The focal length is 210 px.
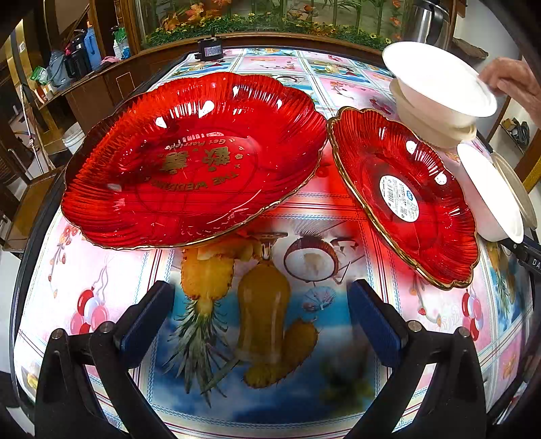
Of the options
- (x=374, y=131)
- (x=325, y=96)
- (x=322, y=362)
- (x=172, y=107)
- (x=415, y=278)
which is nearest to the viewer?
(x=322, y=362)

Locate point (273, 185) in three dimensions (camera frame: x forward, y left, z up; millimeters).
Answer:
(150, -9, 26)

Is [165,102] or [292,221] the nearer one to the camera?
[292,221]

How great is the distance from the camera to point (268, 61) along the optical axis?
35.3 centimetres

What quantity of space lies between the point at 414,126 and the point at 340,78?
192mm

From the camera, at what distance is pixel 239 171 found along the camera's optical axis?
0.529ft

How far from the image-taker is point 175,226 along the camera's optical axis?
135 mm

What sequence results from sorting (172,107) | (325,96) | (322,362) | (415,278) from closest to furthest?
1. (322,362)
2. (415,278)
3. (172,107)
4. (325,96)

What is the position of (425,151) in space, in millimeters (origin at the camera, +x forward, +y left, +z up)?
(145, -159, 67)

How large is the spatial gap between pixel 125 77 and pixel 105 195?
1.364 meters

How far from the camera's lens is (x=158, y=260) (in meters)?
0.122

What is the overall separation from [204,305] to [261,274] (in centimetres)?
3.8

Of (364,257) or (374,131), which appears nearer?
(364,257)

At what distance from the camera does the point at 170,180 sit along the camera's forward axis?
0.158m

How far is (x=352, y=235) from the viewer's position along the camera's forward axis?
0.131m

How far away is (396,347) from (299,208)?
107mm

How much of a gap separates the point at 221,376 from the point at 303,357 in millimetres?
44

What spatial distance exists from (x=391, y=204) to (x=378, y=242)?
0.030 m

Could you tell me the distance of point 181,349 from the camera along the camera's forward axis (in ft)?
0.302

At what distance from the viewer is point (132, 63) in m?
0.822

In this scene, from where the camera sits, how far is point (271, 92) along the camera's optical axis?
0.162m

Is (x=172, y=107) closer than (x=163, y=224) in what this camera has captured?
No

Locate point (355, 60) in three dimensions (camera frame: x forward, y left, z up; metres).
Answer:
(0.421, -0.276, 0.465)
